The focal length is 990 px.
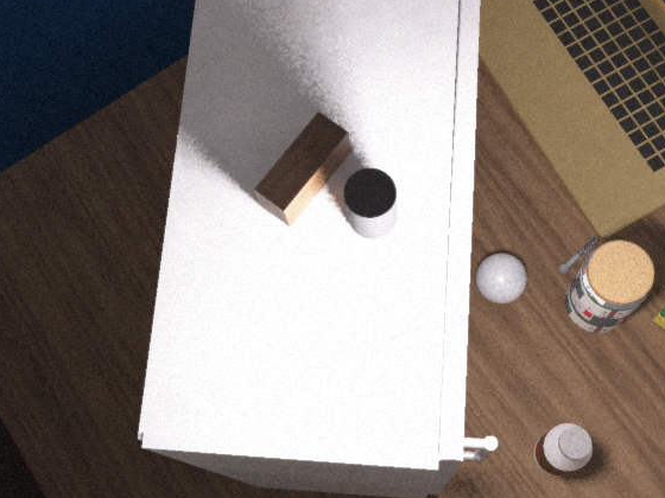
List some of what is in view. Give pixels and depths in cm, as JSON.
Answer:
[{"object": "jar", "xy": [609, 286], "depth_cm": 98.9}, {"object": "bolt", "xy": [576, 256], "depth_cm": 113.7}, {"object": "ball", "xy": [501, 278], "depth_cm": 109.0}, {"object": "cylinder", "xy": [371, 203], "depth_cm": 60.5}]

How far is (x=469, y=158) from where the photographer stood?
2.155 feet

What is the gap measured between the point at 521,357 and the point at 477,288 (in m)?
0.093

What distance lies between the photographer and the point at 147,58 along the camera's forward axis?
151.2 cm

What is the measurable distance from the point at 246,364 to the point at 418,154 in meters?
0.179

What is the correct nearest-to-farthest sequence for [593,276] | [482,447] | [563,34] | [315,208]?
[315,208]
[482,447]
[593,276]
[563,34]

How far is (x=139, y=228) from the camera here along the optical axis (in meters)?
1.197

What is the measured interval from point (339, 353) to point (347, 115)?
163mm

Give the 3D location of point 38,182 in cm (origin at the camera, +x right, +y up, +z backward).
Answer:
(-36.2, 8.3, -122.3)

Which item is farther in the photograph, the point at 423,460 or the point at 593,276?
the point at 593,276

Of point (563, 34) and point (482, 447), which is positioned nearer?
point (482, 447)

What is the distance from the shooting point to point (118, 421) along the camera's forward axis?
1133 mm

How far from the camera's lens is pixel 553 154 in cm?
117.1

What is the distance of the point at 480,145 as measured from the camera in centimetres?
119.4

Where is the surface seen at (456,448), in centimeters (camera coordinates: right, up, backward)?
(7.5, -12.2, -60.5)

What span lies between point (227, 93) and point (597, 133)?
627 millimetres

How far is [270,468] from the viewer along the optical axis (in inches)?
29.00

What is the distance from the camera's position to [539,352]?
3.674 feet
